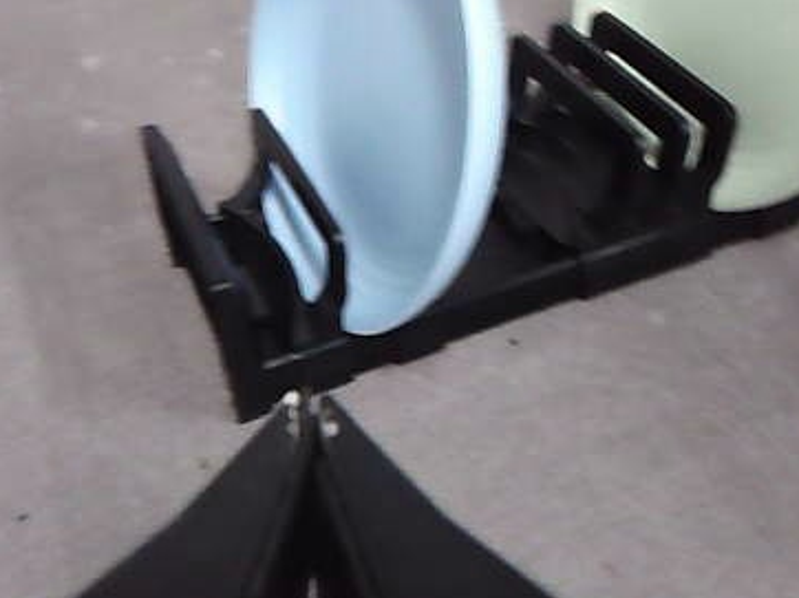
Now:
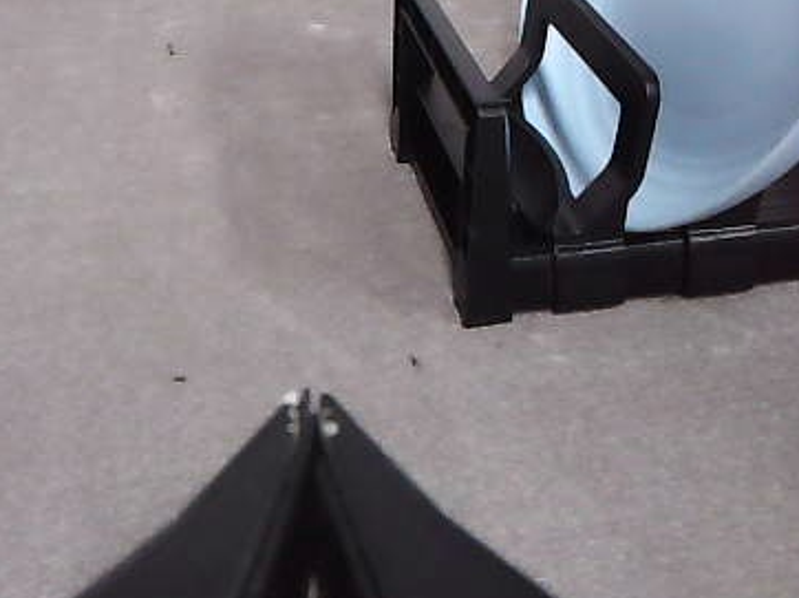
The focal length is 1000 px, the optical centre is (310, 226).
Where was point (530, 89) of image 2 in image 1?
[266, 196]
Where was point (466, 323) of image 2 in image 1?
[240, 420]
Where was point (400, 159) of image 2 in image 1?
[176, 265]
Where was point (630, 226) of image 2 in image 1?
[348, 329]
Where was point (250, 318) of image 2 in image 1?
[72, 448]
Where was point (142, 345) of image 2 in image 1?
out of view
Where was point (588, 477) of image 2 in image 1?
hidden
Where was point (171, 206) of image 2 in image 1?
out of view
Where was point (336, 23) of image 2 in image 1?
[106, 117]
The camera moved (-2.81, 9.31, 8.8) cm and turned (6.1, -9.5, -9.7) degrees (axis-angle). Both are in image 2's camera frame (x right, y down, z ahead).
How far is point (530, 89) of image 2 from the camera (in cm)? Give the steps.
Match in image 1: (266, 196)
Lens distortion: small
With the camera's turn undone = (266, 196) rotated by (-6.1, 9.5, 9.7) degrees = (429, 310)
Disparity in y = 310 - 89 = 221 px
Pixels from centre = 310 - 226 = 84 px
Depth = (focal length * move down - pixels from centre * move ahead) / disparity = (1000 * 9.31 - 84 * 8.8) / 221 = (9310 - 739.2) / 221 = 8570.8 / 221 = 38.8 cm
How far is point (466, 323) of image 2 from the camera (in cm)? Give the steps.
Match in image 1: (240, 420)
Lens distortion: small
With the camera's turn undone = (240, 420) rotated by (-6.1, 9.5, 9.7) degrees = (364, 532)
Disparity in y = 532 - 323 = 209 px
Pixels from centre = 532 - 226 = 306 px
Depth = (focal length * move down - pixels from centre * move ahead) / disparity = (1000 * 9.31 - 306 * 8.8) / 209 = (9310 - 2692.8) / 209 = 6617.2 / 209 = 31.7 cm
